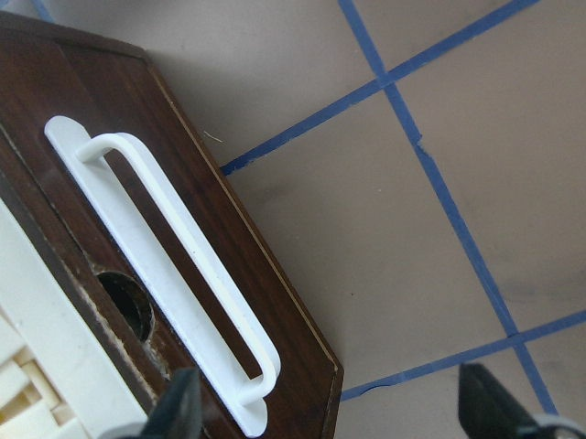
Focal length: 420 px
Question: If the end effector wanted to touch the white bar handle near (82, 153), how should it shift along each of its own axes?
A) left: 123 mm, down: 88 mm, forward: 70 mm B) right: 123 mm, up: 88 mm, forward: 70 mm C) right: 123 mm, down: 88 mm, forward: 70 mm D) left: 123 mm, up: 88 mm, forward: 70 mm
Answer: D)

